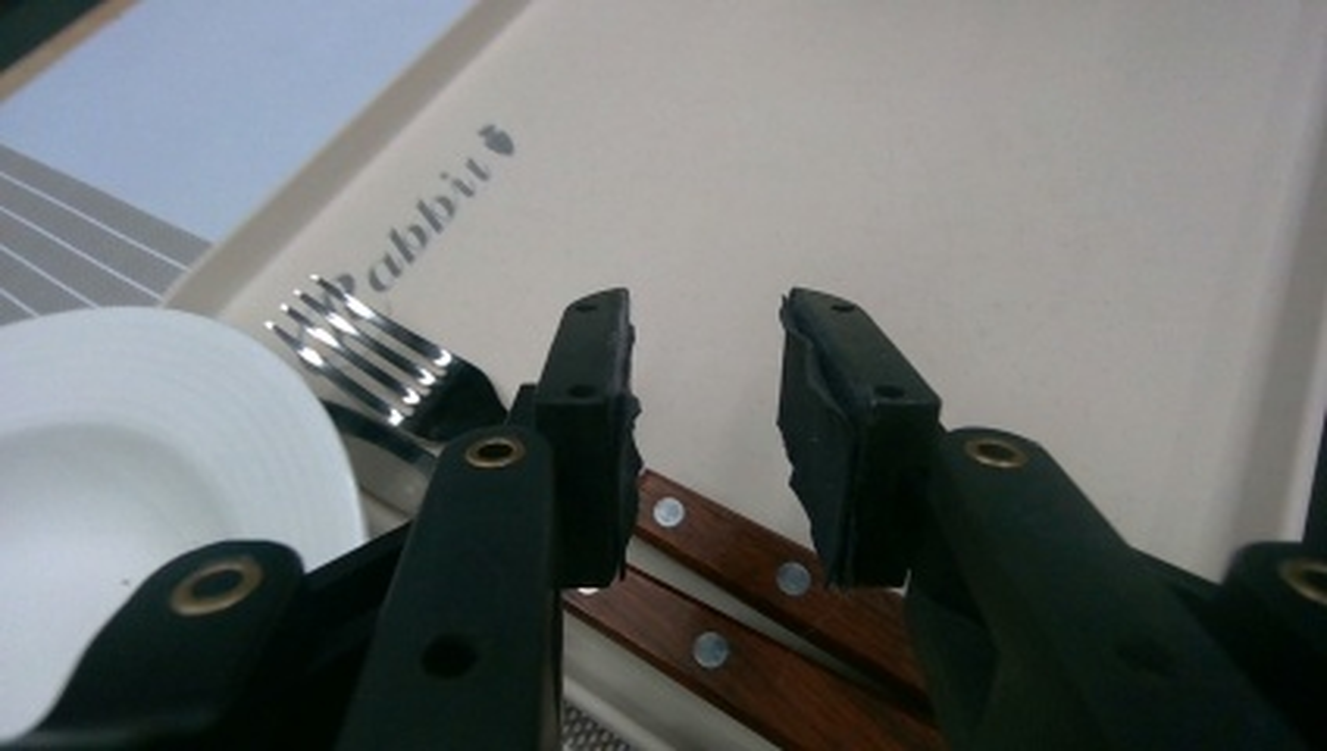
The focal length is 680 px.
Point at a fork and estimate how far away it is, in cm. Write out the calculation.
Location: (411, 383)
Opposite edges: (365, 406), (409, 330)
Size in pixels = √((409 - 365)² + (406 - 330)²) = 88 px
Physical size ≈ 2.4 cm
Depth = focal length × physical size / size in pixels = 680 × 2.4 / 88 = 18.5 cm
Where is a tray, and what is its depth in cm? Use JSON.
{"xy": [1024, 170], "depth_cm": 17.4}
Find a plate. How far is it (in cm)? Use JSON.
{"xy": [173, 452], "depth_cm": 14.8}
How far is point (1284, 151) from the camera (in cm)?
16.1
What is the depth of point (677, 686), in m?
0.122
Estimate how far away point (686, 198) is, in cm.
19.2
